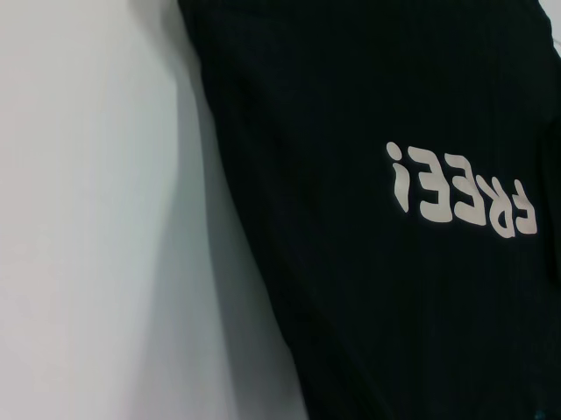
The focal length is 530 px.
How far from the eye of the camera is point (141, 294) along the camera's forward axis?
8.19 inches

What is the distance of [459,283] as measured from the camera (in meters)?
0.337

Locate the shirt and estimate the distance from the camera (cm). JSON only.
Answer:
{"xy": [368, 105], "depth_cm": 34.5}

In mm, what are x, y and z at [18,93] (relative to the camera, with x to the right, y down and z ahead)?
(-98, -46, 206)

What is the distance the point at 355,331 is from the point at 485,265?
14.4 centimetres

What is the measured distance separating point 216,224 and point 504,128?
12.56 inches

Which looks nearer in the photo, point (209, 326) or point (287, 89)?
point (209, 326)

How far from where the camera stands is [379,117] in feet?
1.143

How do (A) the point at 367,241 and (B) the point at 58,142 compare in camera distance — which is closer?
(B) the point at 58,142

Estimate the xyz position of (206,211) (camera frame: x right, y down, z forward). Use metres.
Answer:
(-0.031, -0.001, 0.241)

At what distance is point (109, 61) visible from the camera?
23.7 cm

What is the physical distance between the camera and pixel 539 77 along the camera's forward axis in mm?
543

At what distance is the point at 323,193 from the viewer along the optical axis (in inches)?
10.99

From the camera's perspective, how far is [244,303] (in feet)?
0.776

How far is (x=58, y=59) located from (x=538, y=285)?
0.354 m

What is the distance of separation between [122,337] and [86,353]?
0.046 ft

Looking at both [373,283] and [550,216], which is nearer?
[373,283]

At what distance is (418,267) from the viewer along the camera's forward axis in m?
0.316
